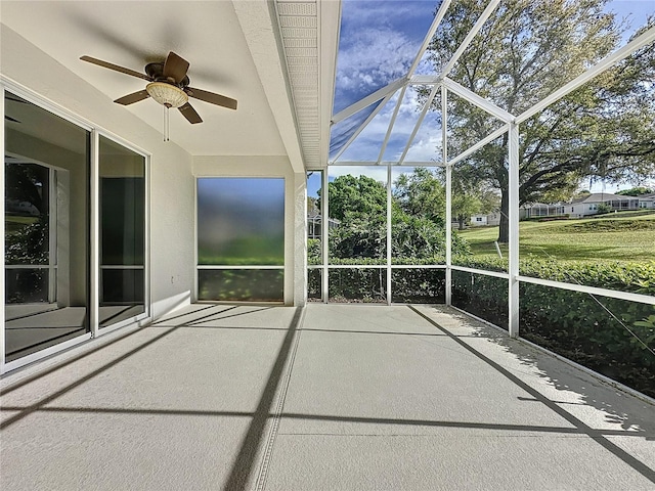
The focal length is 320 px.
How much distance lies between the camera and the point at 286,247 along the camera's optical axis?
6.14 metres

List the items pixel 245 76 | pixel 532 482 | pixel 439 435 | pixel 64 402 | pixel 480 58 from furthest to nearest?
1. pixel 480 58
2. pixel 245 76
3. pixel 64 402
4. pixel 439 435
5. pixel 532 482

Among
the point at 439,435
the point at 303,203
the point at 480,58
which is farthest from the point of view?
the point at 303,203

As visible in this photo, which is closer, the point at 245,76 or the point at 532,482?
the point at 532,482

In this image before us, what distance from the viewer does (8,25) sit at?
8.43ft

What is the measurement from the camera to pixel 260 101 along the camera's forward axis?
12.4 ft

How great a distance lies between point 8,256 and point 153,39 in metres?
2.29

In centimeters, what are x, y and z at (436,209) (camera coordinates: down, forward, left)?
(-73, 633, -219)

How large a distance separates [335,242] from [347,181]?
1269 mm

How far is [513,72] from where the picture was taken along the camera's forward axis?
377 cm

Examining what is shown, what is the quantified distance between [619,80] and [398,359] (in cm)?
318

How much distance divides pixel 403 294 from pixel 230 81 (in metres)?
4.87

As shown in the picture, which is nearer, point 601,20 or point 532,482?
point 532,482

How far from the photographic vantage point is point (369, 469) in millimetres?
1686

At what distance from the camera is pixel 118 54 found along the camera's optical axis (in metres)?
2.94

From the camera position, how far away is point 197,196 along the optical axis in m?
6.20

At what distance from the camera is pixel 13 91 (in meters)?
2.79

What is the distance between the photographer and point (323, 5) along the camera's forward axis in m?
2.08

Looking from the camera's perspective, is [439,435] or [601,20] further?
[601,20]

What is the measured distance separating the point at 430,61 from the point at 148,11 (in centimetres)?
341

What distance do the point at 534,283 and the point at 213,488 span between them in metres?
3.88

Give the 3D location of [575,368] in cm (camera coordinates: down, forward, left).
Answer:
(119, 305, -240)

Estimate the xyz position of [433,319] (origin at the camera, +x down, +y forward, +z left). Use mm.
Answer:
(1197, 5086, -1708)
